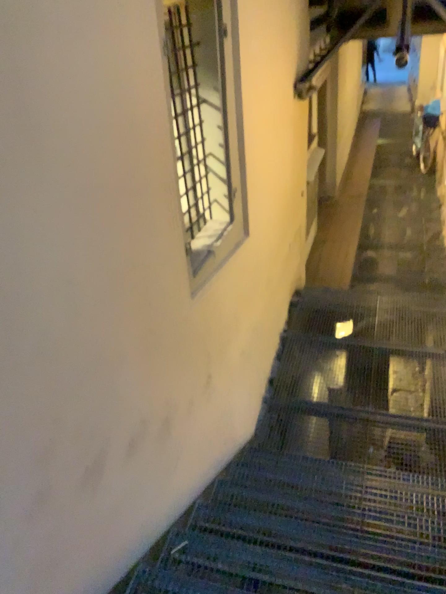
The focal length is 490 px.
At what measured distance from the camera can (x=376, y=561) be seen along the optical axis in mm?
2109

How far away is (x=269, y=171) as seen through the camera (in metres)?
4.15

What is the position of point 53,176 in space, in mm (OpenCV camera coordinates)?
(-501, -340, 1465)

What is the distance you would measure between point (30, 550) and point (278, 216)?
355 centimetres

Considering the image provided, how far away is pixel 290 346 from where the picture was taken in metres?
4.81

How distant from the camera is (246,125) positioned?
3.60 m

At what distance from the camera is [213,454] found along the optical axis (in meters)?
3.26

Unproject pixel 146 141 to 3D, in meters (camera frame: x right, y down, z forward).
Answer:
(-0.31, -0.62, 2.04)

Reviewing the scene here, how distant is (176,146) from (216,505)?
2144 millimetres

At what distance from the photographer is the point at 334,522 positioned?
2.51 meters

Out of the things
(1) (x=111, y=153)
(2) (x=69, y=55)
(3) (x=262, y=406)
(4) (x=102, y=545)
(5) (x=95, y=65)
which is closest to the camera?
(2) (x=69, y=55)

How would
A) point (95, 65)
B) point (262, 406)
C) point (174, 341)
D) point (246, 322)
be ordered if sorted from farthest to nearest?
point (262, 406) > point (246, 322) > point (174, 341) > point (95, 65)

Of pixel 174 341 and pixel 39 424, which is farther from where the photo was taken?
pixel 174 341

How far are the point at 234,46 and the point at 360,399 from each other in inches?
112

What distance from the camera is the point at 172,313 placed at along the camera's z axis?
2.50 metres

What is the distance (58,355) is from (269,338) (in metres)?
3.21

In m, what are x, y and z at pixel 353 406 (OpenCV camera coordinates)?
(1.07, 0.94, 4.02)

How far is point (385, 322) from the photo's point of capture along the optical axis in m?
4.95

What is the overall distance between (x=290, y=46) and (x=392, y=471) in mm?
3456

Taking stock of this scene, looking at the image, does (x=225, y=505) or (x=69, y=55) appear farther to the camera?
(x=225, y=505)

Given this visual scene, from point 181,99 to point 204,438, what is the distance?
6.92 feet

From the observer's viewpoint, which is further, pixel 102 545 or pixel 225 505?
pixel 225 505

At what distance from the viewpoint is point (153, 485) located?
7.91ft
